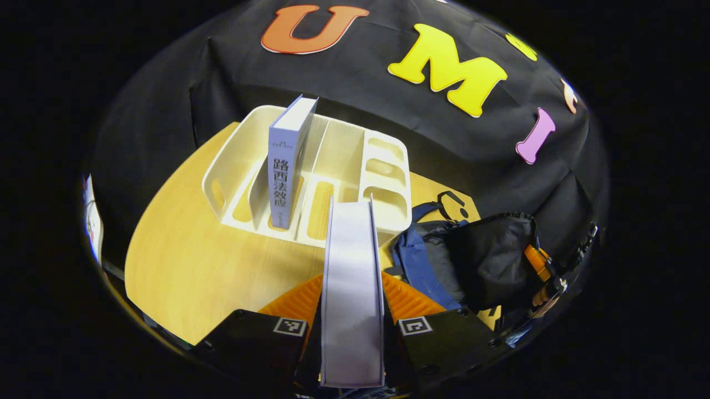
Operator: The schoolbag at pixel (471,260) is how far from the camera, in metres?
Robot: 0.351 metres.
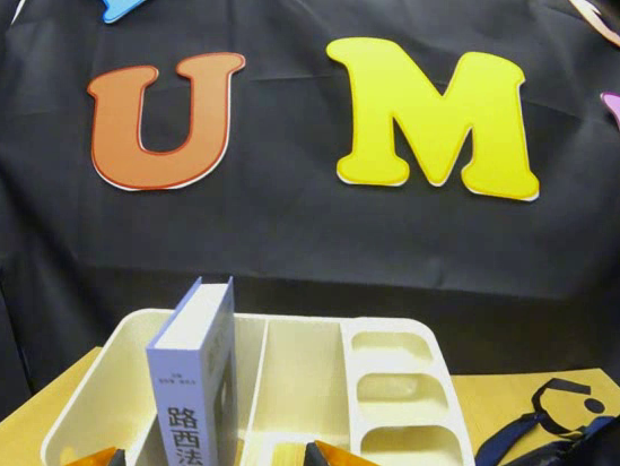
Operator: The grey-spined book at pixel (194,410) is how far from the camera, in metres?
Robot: 0.184 metres.
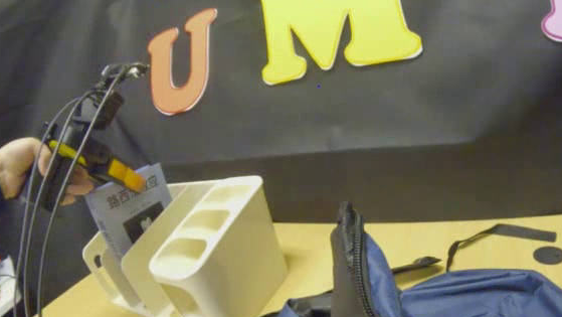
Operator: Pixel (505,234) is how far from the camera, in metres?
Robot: 0.473 metres.
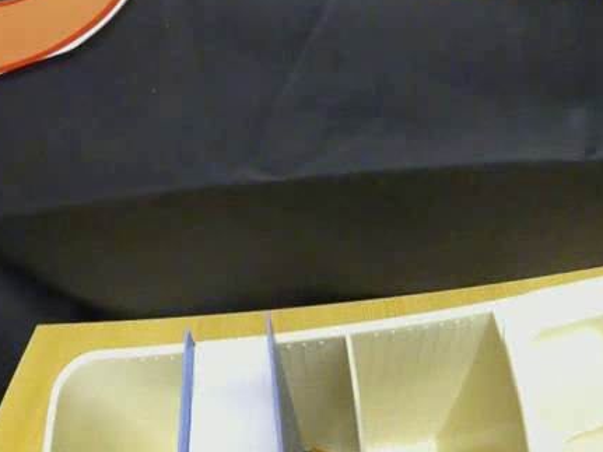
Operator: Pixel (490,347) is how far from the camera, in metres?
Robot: 0.226 metres.
